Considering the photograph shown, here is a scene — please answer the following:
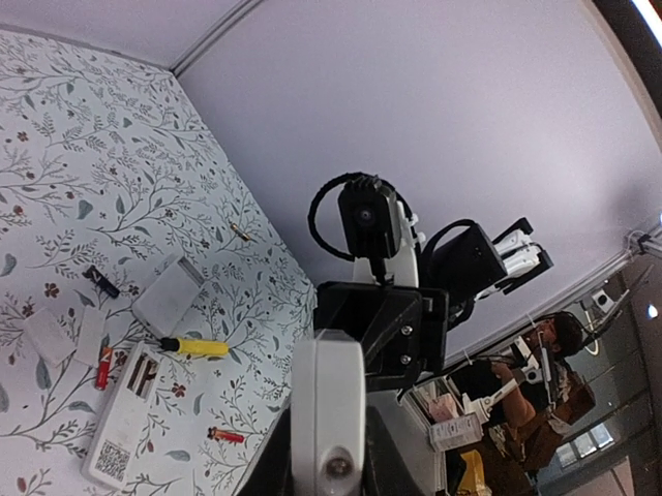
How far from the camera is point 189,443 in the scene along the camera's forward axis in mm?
304

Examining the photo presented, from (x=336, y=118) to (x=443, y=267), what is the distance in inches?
21.55

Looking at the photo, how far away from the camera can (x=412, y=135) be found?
72.6 centimetres

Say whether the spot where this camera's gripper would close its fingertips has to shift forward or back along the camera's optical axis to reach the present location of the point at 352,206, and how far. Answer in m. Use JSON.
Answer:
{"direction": "forward", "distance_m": 0.137}

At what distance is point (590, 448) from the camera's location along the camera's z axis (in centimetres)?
339.4

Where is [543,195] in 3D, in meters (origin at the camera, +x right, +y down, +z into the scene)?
(0.482, -0.107, 0.686)

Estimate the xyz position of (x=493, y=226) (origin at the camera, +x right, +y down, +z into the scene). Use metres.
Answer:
(0.368, -0.037, 0.725)

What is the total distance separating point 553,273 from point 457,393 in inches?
30.94

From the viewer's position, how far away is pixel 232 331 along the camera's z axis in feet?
1.544

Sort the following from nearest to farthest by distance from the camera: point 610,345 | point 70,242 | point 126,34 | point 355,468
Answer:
point 355,468 < point 70,242 < point 126,34 < point 610,345

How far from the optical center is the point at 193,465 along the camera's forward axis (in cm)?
29.0

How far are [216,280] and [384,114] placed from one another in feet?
1.630

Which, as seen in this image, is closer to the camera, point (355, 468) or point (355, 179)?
point (355, 468)

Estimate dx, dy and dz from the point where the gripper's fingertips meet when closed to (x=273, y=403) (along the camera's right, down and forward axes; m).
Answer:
(-0.076, 0.170, 0.357)

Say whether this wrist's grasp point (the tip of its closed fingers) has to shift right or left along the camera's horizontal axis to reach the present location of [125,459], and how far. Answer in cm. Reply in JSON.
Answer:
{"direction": "left", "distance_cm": 16.6}

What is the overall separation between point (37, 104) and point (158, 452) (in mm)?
448

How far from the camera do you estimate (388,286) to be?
252 mm

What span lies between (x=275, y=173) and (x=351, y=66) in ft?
0.990

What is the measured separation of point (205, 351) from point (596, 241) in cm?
84.4

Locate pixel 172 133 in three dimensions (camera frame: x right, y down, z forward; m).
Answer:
(-0.300, -0.212, 0.614)

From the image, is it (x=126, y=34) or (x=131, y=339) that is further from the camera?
(x=126, y=34)

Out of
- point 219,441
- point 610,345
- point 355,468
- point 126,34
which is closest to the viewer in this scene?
point 355,468

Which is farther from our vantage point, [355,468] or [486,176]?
[486,176]

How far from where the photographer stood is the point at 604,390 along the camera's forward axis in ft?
10.768

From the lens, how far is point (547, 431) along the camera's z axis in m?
3.252

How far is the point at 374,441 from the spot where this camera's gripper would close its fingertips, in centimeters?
2.4

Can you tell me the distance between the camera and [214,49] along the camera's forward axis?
2.554 feet
